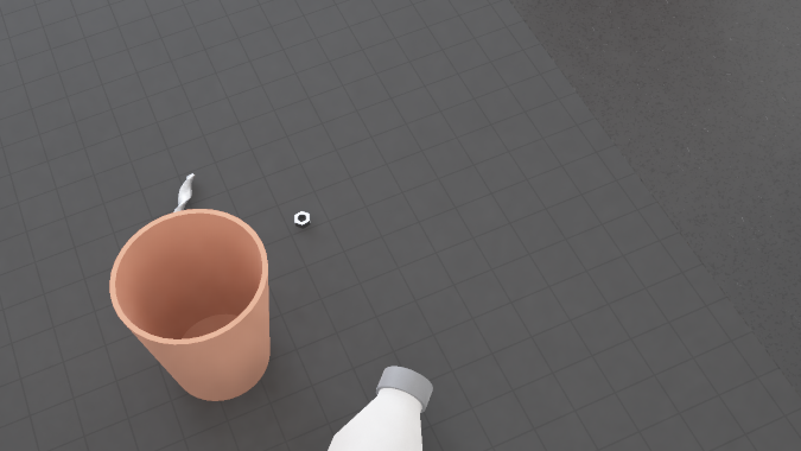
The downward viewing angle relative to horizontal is 56°.
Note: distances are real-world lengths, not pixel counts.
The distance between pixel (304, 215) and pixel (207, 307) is 93 mm.
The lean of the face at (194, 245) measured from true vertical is 8°.
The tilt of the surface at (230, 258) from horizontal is 82°.
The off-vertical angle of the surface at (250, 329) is 8°.
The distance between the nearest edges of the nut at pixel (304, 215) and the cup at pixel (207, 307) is 72 mm.
